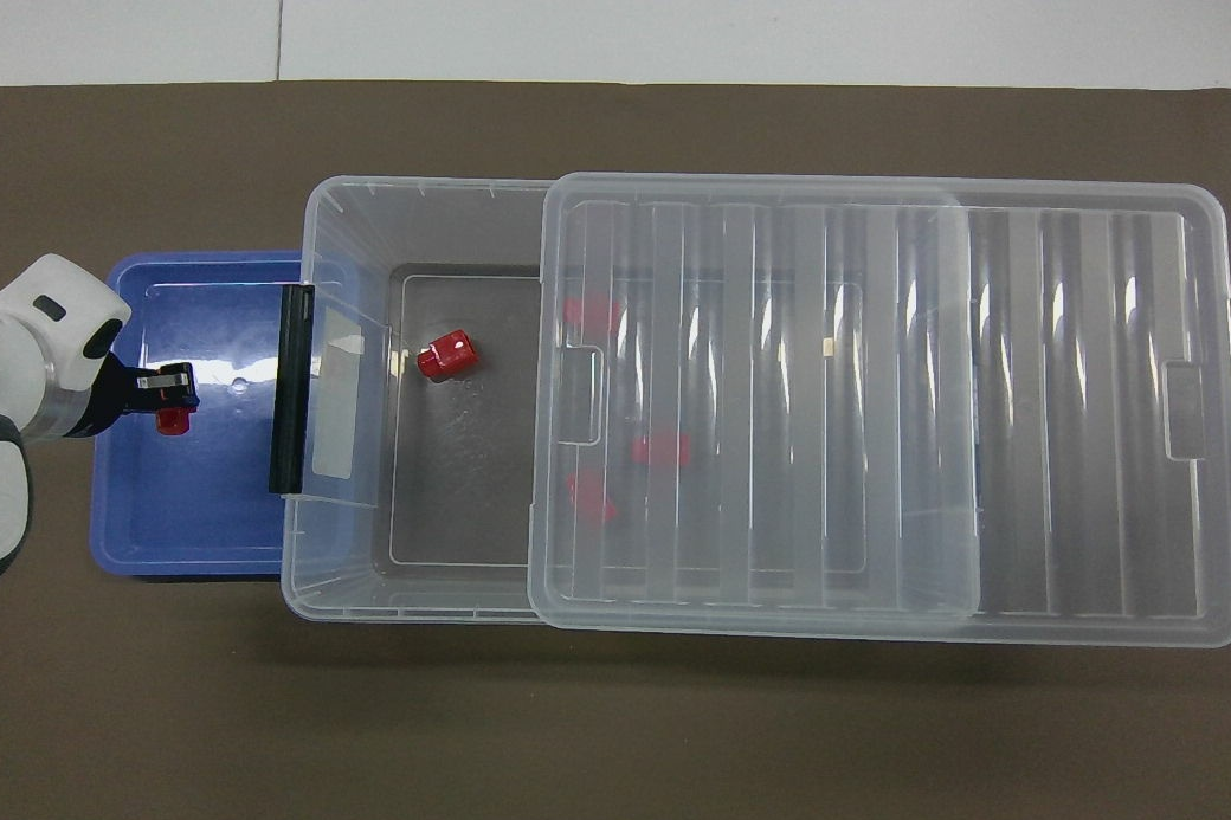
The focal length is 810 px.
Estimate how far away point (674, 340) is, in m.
0.69
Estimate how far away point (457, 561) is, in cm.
84.2
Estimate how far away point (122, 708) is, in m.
0.82
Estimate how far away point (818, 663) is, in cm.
83.3
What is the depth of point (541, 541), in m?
0.66
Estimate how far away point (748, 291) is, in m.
0.69
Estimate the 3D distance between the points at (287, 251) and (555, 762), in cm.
59.6
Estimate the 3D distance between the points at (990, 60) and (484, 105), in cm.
56.7
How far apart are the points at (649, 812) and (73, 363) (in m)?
0.64
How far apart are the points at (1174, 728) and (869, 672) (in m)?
0.31
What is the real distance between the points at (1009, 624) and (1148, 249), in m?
0.34
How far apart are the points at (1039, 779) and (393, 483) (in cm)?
72.4
